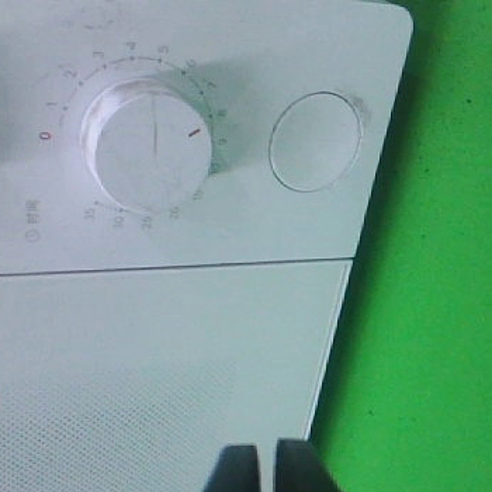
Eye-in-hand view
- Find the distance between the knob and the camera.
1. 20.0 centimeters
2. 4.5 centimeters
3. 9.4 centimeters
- 1
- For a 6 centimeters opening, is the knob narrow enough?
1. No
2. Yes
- 2
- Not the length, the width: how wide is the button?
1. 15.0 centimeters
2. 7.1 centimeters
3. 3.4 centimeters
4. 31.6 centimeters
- 3
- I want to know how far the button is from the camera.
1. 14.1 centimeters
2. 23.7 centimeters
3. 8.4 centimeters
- 2
